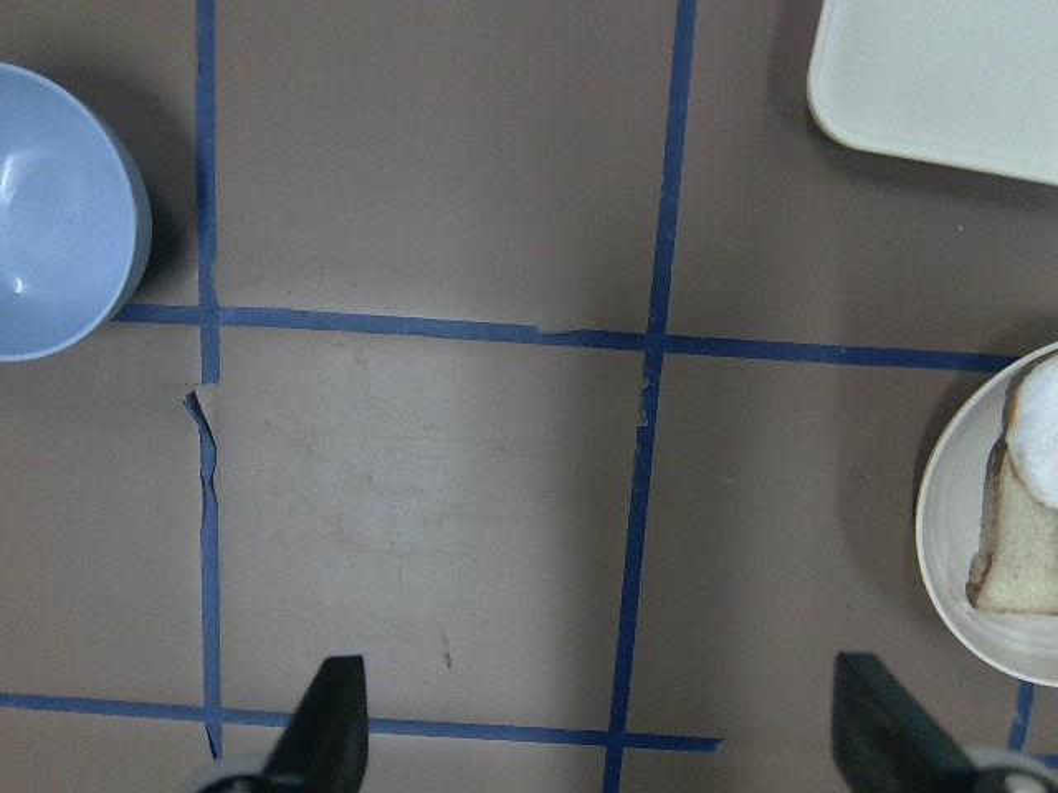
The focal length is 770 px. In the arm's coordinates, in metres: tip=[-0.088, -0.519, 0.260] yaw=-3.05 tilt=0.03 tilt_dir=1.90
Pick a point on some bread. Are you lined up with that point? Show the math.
Bread: pixel (1012, 579)
Where the gripper would land: (556, 437)
Error right in the picture ~ 0.247 m
Error up in the picture ~ -0.082 m
Picture right, in the arm's axes = (cos(yaw), sin(yaw)) = (cos(-3.05), sin(-3.05)) = (-0.996, -0.091)
Picture up, in the arm's axes = (-sin(yaw), cos(yaw)) = (0.091, -0.996)
Move = error right * picture right + error up * picture up = 0.247 * (-0.996, -0.091) + (-0.082) * (0.091, -0.996) = (-0.253, 0.059) m
New position = tip + move = (-0.088, -0.519) + (-0.253, 0.059) = (-0.341, -0.460) m
Distance to move = sqrt((-0.253)**2 + 0.059**2) = 0.260 m
Lined up (within 0.02 m)? 0.260 >= 0.02, so no
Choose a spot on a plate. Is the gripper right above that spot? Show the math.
Plate: pixel (1015, 643)
Where the gripper would land: (556, 437)
Error right in the picture ~ 0.256 m
Error up in the picture ~ -0.123 m
Picture right, in the arm's axes = (cos(yaw), sin(yaw)) = (cos(-3.05), sin(-3.05)) = (-0.996, -0.091)
Picture up, in the arm's axes = (-sin(yaw), cos(yaw)) = (0.091, -0.996)
Move = error right * picture right + error up * picture up = 0.256 * (-0.996, -0.091) + (-0.123) * (0.091, -0.996) = (-0.266, 0.099) m
New position = tip + move = (-0.088, -0.519) + (-0.266, 0.099) = (-0.354, -0.420) m
Distance to move = sqrt((-0.266)**2 + 0.099**2) = 0.284 m
Lined up (within 0.02 m)? 0.284 >= 0.02, so no
